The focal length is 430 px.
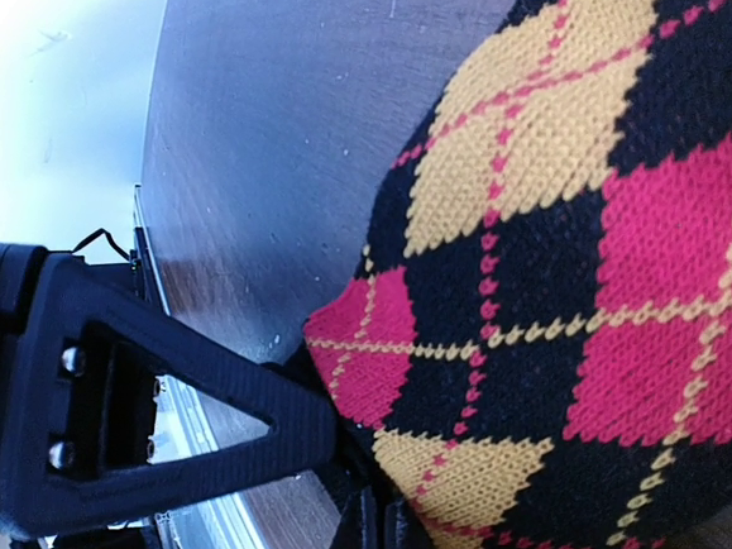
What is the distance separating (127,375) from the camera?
11.4 cm

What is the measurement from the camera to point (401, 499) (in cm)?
8.3

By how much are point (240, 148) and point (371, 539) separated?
0.154 meters

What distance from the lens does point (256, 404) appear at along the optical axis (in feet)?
0.306

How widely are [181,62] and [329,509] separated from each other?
0.333 meters

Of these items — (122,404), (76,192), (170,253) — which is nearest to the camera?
(122,404)

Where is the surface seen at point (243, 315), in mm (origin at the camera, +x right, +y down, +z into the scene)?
(-52, 17, 177)

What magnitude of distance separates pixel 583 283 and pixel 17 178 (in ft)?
2.242

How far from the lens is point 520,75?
0.053 meters

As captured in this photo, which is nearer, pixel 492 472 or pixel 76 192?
pixel 492 472

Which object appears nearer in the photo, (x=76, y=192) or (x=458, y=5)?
(x=458, y=5)

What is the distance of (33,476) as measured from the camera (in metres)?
0.064

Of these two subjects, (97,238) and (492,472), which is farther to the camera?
(97,238)

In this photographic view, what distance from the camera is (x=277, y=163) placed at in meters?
0.140

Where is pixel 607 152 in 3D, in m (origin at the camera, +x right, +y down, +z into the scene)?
(0.029, -0.015, 0.044)

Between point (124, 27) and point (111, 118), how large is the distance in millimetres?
128

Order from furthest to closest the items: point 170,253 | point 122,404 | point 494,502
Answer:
point 170,253
point 122,404
point 494,502

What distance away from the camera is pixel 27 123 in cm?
43.0

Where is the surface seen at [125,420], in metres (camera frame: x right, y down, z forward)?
(-0.072, 0.043, 0.109)

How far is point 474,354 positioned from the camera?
0.212ft

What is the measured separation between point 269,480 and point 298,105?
0.349 feet

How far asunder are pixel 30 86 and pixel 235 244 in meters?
0.507

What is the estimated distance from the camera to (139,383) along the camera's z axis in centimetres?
11.4
